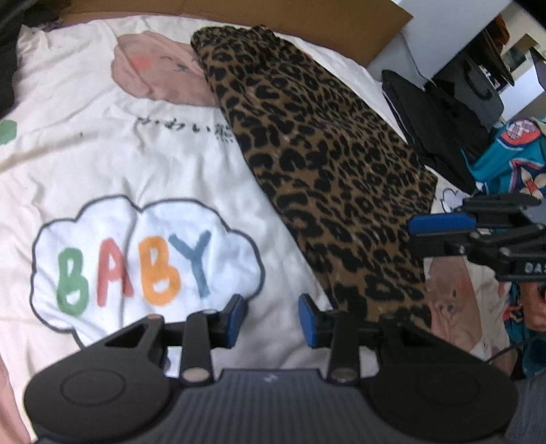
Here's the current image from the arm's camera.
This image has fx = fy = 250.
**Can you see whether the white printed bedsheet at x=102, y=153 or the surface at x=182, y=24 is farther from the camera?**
That would be the surface at x=182, y=24.

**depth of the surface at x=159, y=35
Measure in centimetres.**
That's 23.3 cm.

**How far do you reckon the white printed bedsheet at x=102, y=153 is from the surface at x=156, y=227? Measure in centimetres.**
approx 7.9 cm

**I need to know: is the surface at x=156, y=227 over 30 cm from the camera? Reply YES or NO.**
NO.

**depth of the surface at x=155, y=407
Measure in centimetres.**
That's 4.2 cm.

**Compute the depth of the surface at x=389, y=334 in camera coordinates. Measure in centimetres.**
I'd estimate 7.6 cm.

